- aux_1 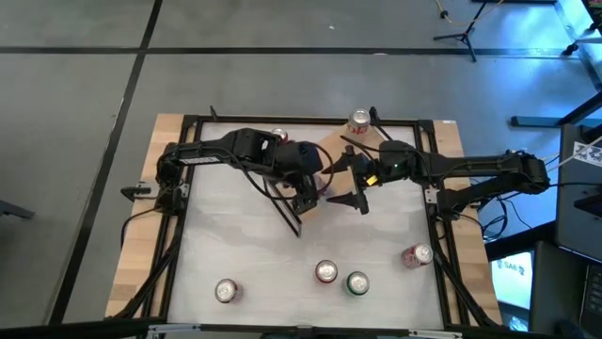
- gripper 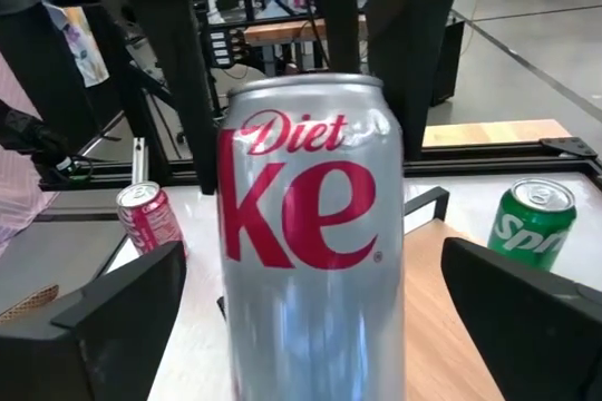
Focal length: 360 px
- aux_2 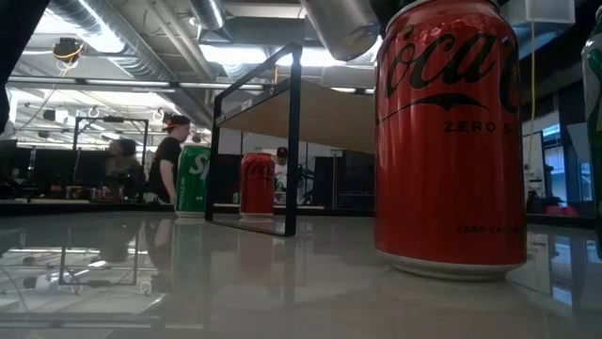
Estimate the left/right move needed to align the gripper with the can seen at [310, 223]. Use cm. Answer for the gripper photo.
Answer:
left 0.2
